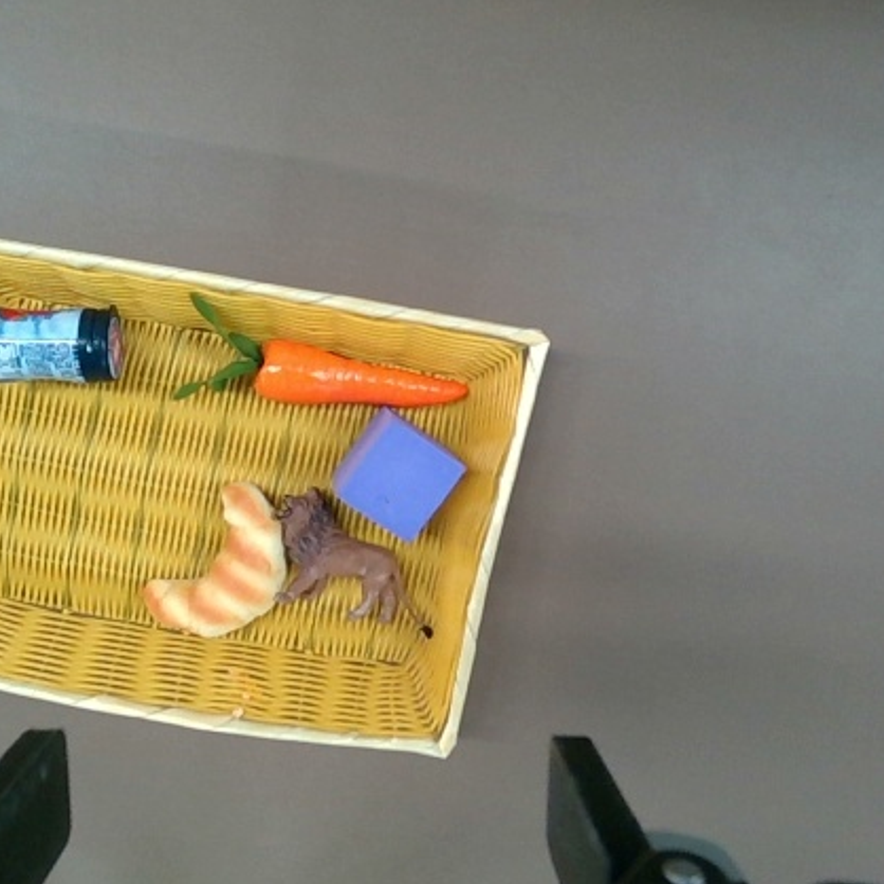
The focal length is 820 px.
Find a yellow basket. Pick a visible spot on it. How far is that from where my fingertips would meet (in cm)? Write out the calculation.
Where the fingertips would meet: at (317, 753), depth ≈ 16.4 cm
Yellow basket: at (43, 495), depth ≈ 57.7 cm
Ahead = object depth − fingertip depth = 57.7 − 16.4 = 41.3 cm
Right of the fingertips ≈ -22.1 cm
Down from the fingertips ≈ -3.1 cm
Distance = √(ahead² + right² + down²) = √(41.3² + (-22.1)² + (-3.1)²) = 46.9 cm
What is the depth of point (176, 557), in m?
0.587
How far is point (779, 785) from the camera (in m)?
0.629
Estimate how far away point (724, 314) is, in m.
0.570
